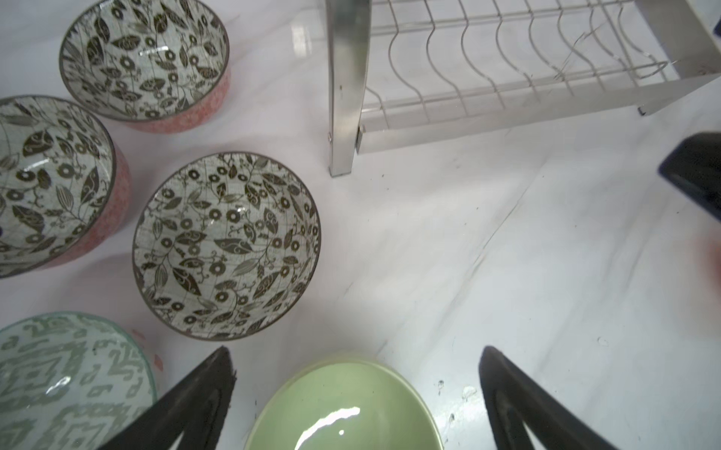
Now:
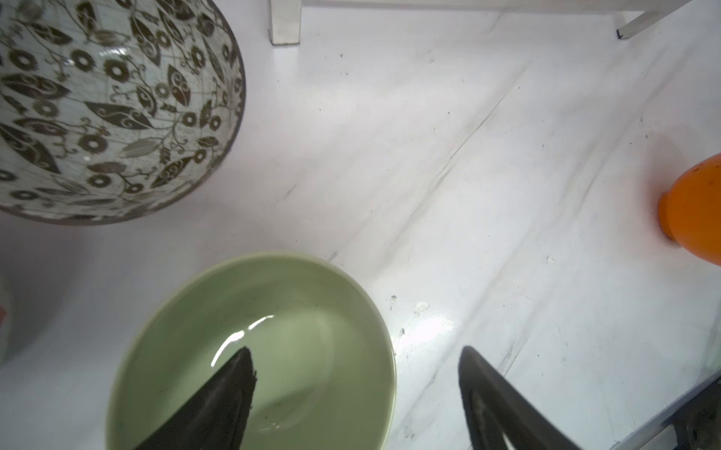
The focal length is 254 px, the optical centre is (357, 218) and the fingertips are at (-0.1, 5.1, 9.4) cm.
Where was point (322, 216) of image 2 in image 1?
[373, 309]
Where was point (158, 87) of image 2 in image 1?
[257, 222]
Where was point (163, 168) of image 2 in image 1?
[260, 281]
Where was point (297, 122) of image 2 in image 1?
[351, 232]
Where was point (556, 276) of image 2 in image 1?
[611, 358]
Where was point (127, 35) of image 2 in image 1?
[241, 194]
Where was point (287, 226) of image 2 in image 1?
[346, 319]
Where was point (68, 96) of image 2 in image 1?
[205, 238]
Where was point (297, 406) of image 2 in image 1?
out of view
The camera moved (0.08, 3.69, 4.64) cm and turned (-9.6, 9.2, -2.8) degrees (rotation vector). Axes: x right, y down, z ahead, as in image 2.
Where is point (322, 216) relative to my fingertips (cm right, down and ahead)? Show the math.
Same point in image 1: (373, 309)
Lens distortion: small, but non-square pixels can throw off triangulation
Estimated depth ~ 18.2 cm
Right of the camera = (x - centre x) * depth / focal length = (322 - 357) * 18.2 / 254 = -2.5 cm
Down from the camera = (y - centre y) * depth / focal length = (216 - 218) * 18.2 / 254 = -0.1 cm
From the fingertips = (right, down, depth) - fingertips = (-2.5, -0.1, 18.2) - (-0.1, 5.1, 9.4) = (-2.4, -5.2, 8.8) cm
If I closed now, would that point be between the fingertips? no
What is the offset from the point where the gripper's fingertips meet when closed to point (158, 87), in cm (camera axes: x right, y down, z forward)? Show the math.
Same point in image 1: (257, 222)
Lens distortion: small, but non-square pixels can throw off triangulation
Estimated depth ~ 15.1 cm
Right of the camera ~ -11.9 cm
Down from the camera ~ -7.4 cm
From the fingertips = (right, down, depth) - fingertips = (-11.9, -7.4, 15.1) - (-0.1, 5.1, 9.4) = (-11.8, -12.5, 5.7) cm
If I closed now, would that point be between the fingertips? no
